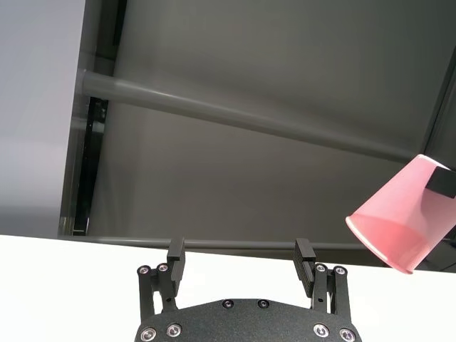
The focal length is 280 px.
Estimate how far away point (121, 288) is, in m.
0.32
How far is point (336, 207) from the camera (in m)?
1.13
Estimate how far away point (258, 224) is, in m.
1.02
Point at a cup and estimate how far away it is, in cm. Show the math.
Pixel: (402, 220)
Opposite edges: (373, 252), (449, 169)
Span in pixels = √((449 - 373)² + (252 - 169)²) = 113 px
Actual span ≈ 8.1 cm
Depth = focal length · actual span / span in pixels = 280 · 8.1 / 113 = 20.1 cm
